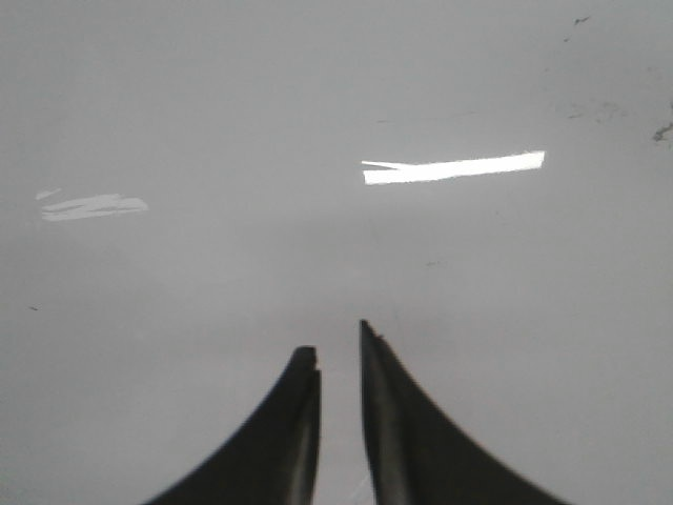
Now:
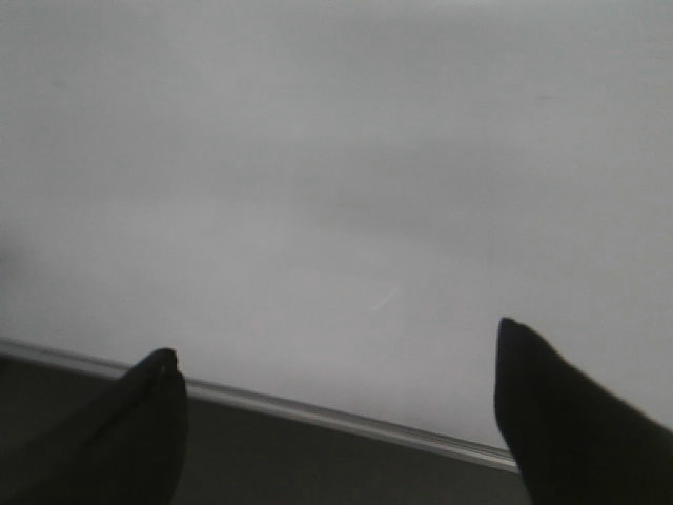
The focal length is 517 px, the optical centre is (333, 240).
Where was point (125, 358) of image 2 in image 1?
out of view
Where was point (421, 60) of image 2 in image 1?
[324, 254]
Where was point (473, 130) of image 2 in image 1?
[375, 300]
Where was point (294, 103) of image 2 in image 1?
[231, 301]
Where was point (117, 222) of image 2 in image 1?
[77, 436]
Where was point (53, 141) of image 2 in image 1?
[19, 368]
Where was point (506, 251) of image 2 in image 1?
hidden
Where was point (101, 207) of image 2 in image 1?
[62, 424]
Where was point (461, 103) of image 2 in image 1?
[361, 281]
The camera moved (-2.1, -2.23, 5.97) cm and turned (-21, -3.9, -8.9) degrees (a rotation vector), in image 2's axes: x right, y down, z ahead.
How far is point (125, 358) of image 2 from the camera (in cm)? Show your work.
Same point in image 1: out of view, so can't triangulate
Depth ≈ 44.5 cm
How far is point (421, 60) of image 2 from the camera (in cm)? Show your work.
Same point in image 1: (324, 254)
Lens distortion: small
Without the rotation = (324, 254) rotated by (21, 3.9, 8.9) degrees = (373, 59)
Parallax in x = 373 - 421 = -48 px
Pixels from centre = 373 - 333 = 40 px
Depth = (focal length · move right - pixels from centre · move ahead) / parallax = (517 · (-2.1) - 40 · 5.97) / (-48) = (-1085.7 - 238.8) / (-48) = -1324.5 / (-48) = 27.6 cm
